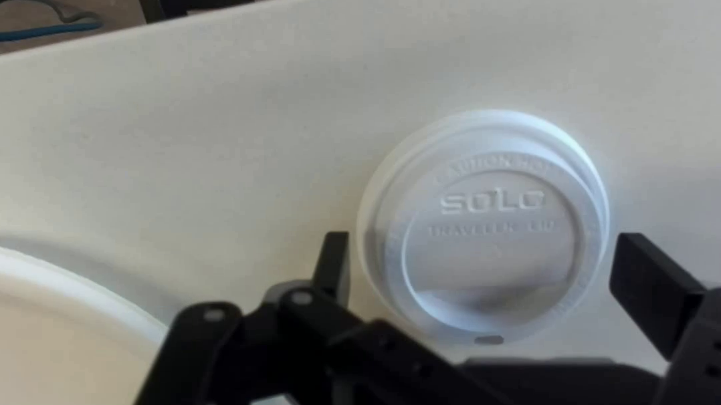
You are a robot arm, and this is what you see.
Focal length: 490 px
Looking at the surface at (233, 291) and the surface at (332, 340), what sits nearer the lens is the surface at (332, 340).
Looking through the camera, the surface at (372, 164) is about 17.3 centimeters away.
The camera's distance to the surface at (608, 184) comes out to 17.4 centimeters.
The distance between the lens and the surface at (16, 198) is 17.9 centimeters.
